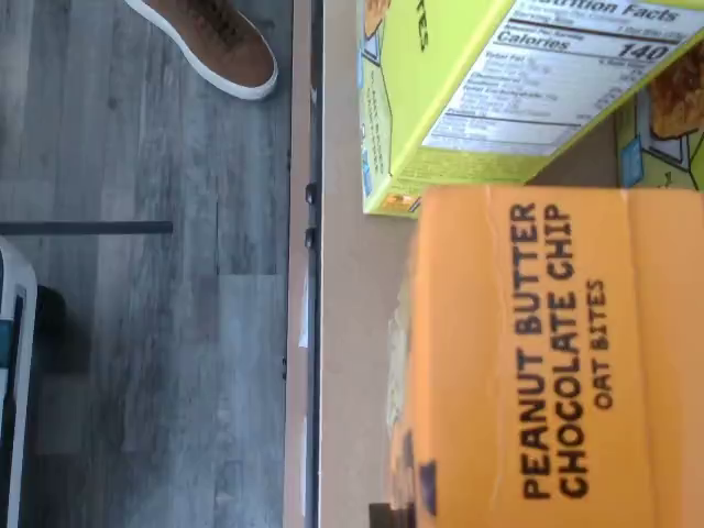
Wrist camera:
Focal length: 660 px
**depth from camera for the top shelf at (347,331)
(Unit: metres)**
0.255m.

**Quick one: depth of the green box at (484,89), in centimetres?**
16.5cm.

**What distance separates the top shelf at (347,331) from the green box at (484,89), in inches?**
4.6in.

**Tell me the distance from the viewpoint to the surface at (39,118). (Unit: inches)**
39.7in.

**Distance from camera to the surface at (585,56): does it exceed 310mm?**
Nope.

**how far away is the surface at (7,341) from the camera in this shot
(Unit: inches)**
23.4in.

